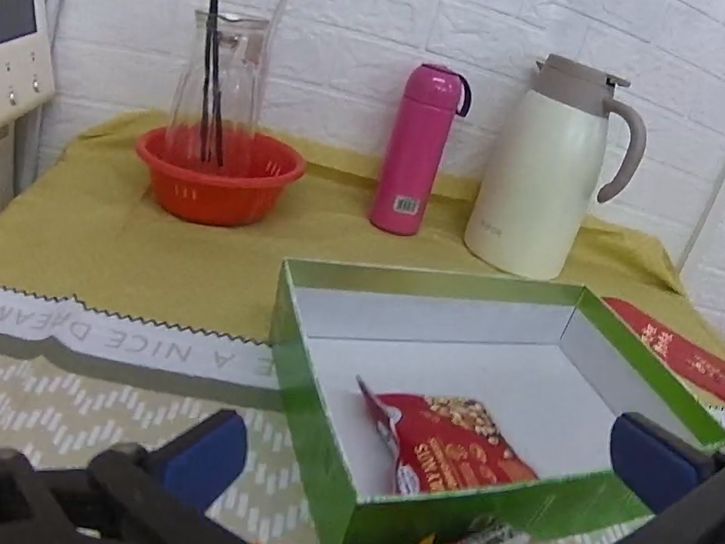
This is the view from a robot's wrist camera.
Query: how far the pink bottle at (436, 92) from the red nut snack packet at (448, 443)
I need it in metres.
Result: My estimate is 0.401 m.
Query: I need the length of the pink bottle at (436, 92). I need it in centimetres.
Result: around 20.1 cm
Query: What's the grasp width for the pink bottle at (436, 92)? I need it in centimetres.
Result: Close to 6.1 cm.
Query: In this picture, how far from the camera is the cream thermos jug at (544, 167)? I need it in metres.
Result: Depth: 0.621 m.
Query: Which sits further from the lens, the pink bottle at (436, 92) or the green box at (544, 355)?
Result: The pink bottle is the farther one.
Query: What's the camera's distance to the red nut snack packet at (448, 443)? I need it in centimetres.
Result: The depth is 34.9 cm.
